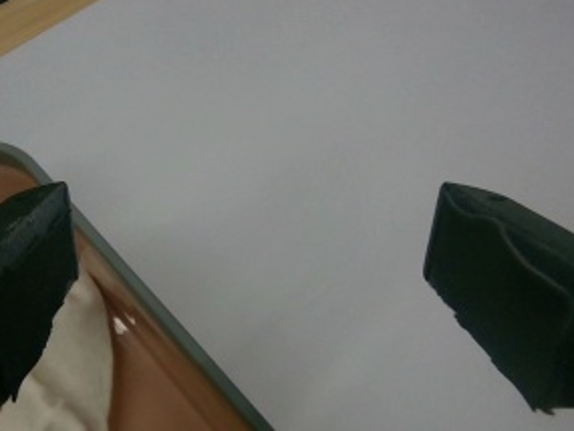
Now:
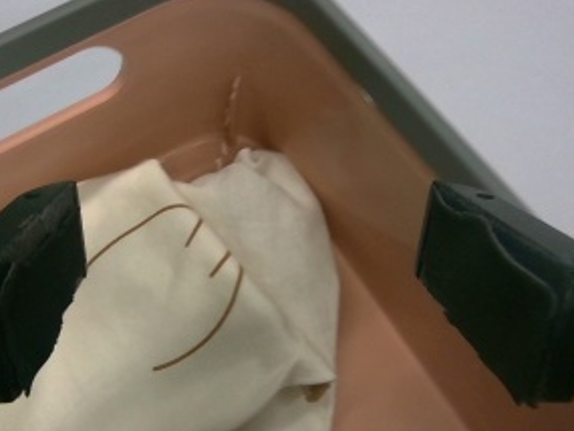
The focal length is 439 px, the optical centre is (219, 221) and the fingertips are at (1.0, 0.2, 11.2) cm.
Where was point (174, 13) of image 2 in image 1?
out of view
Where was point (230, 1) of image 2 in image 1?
out of view
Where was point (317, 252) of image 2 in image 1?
[91, 336]
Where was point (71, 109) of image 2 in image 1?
out of view
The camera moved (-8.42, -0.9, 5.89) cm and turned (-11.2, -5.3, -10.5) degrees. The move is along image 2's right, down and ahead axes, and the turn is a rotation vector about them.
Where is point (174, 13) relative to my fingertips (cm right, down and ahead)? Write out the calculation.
In image 1: out of view, so can't triangulate
Estimated depth ≈ 14.9 cm
Right of the camera = (x - centre x) × depth / focal length = (174 - 219) × 14.9 / 439 = -1.5 cm
Down from the camera = (y - centre y) × depth / focal length = (13 - 221) × 14.9 / 439 = -7.1 cm
Offset = (right, down, depth) - fingertips = (-1.5, -7.1, 14.9) - (1.0, 0.2, 11.2) = (-2.5, -7.3, 3.7) cm
Between the fingers? no
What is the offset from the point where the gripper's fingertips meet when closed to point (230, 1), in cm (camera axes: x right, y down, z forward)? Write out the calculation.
In image 1: out of view, so can't triangulate
Estimated depth ≈ 14.6 cm
Right of the camera = (x - centre x) × depth / focal length = (230 - 219) × 14.6 / 439 = 0.4 cm
Down from the camera = (y - centre y) × depth / focal length = (1 - 221) × 14.6 / 439 = -7.3 cm
Offset = (right, down, depth) - fingertips = (0.4, -7.3, 14.6) - (1.0, 0.2, 11.2) = (-0.6, -7.5, 3.4) cm
Between the fingers? no
